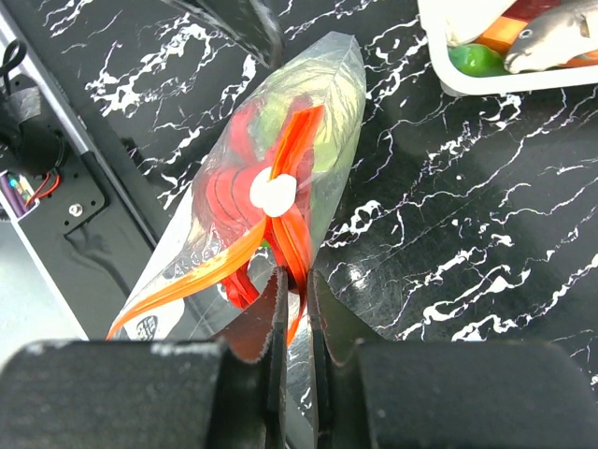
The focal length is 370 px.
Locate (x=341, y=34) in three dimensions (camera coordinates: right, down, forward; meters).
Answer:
(0.043, -0.216, 0.404)

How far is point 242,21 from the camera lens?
0.12m

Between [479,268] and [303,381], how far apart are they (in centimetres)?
22.7

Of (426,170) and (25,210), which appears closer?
(426,170)

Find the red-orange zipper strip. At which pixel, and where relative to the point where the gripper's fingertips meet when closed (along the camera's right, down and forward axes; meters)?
[297, 159], offset (0.000, -0.046, -0.008)

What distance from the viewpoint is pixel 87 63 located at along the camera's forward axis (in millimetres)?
445

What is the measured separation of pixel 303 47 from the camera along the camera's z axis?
0.42 metres

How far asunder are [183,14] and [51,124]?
8.10 inches

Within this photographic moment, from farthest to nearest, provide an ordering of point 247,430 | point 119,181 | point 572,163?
1. point 119,181
2. point 572,163
3. point 247,430

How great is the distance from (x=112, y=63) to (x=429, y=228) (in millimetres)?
423

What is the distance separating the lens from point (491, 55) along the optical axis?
327 millimetres

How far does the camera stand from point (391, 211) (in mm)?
402

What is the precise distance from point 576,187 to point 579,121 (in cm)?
7.2

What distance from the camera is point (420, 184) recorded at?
40.1 centimetres

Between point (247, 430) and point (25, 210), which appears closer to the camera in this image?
point (247, 430)

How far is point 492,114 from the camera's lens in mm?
397

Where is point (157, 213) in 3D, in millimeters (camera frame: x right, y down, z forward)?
(-170, -17, 428)

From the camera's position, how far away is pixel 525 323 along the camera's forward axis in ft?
1.26
